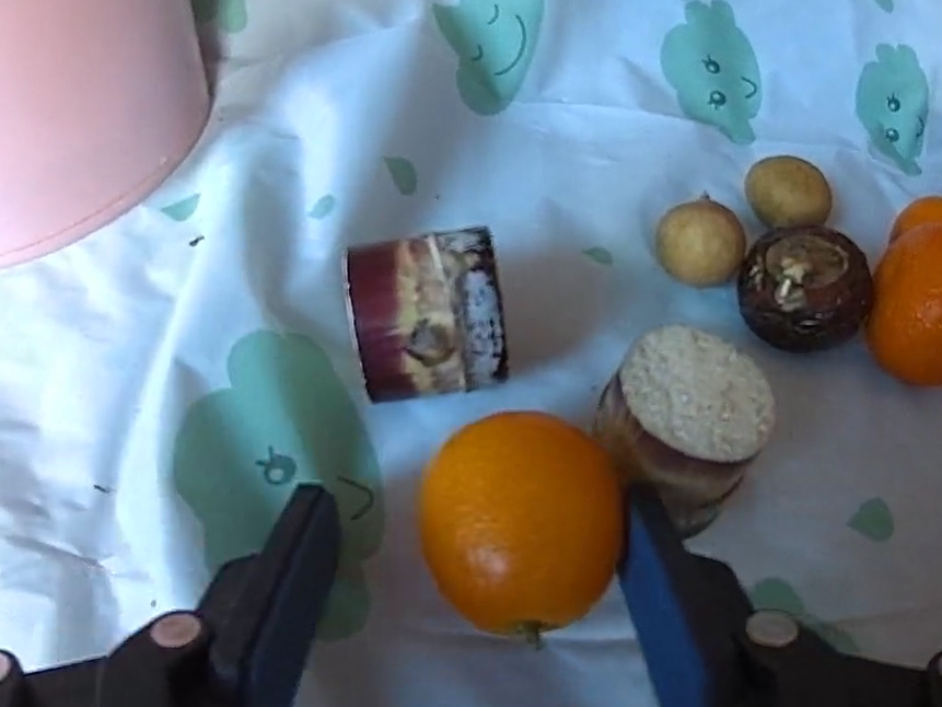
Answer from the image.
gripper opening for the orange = 34 mm.
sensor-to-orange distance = 100 mm.
